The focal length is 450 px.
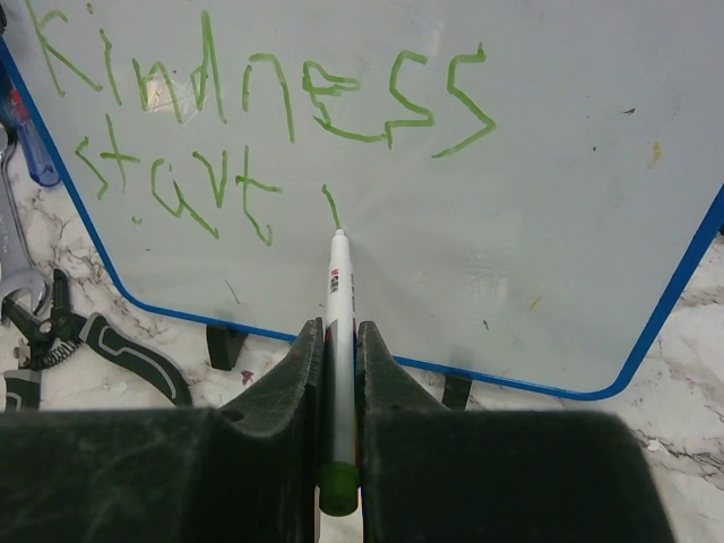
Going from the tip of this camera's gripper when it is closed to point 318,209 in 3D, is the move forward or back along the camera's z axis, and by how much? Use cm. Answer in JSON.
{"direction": "forward", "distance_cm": 5.2}

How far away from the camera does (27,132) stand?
1.262 feet

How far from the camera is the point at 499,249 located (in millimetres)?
187

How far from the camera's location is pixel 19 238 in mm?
352

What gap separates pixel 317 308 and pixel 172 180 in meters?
0.097

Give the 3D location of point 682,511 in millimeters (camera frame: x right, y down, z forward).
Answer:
(158, 118, 218)

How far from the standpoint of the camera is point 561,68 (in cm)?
14.0

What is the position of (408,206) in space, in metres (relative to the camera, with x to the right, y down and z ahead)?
(0.018, -0.029, 0.187)

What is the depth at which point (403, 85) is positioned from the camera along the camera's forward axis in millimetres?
157

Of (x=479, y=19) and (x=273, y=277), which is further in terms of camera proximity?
(x=273, y=277)

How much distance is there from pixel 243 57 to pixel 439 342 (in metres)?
0.159

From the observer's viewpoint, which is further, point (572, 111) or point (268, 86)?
point (268, 86)

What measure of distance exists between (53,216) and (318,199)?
0.290 metres

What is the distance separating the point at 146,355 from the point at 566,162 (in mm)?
266

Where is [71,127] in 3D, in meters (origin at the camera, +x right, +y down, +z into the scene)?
(-0.140, -0.070, 0.208)

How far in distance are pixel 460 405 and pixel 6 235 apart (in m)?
0.373

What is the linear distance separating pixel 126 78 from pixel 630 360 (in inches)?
10.05

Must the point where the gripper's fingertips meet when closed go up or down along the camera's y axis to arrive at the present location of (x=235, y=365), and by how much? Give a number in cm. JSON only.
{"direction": "down", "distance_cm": 3.9}

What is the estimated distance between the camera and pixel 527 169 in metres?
0.162

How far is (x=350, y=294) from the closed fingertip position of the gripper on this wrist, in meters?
0.016

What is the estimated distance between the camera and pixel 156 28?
0.549ft

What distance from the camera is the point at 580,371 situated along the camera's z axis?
216mm

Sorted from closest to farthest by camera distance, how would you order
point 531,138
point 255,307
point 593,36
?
1. point 593,36
2. point 531,138
3. point 255,307

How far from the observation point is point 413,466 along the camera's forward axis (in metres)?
0.032

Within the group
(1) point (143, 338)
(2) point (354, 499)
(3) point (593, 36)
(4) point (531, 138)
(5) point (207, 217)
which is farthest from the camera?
(1) point (143, 338)

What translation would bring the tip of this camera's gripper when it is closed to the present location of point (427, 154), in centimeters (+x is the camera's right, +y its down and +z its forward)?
(2.9, -6.6, 2.1)

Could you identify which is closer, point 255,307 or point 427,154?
point 427,154
